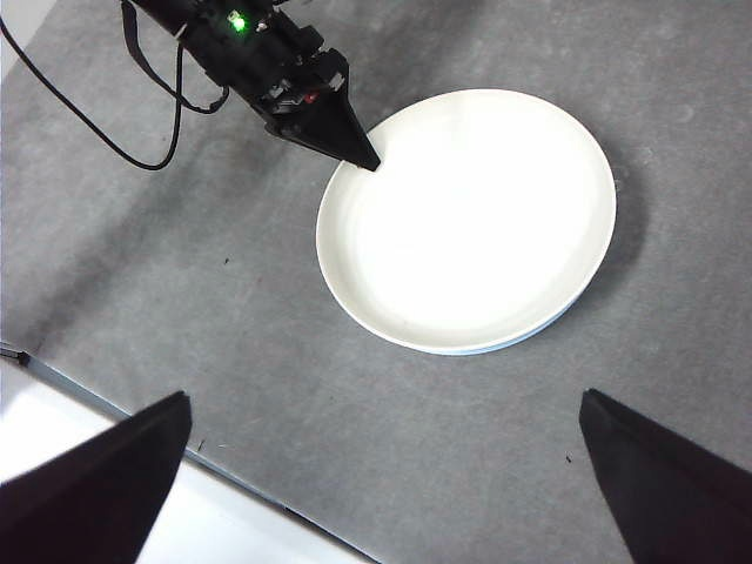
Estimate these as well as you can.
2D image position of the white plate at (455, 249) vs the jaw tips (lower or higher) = higher
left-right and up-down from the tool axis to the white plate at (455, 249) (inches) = right: 2.0, down: 1.9
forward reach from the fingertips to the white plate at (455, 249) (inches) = 10.6
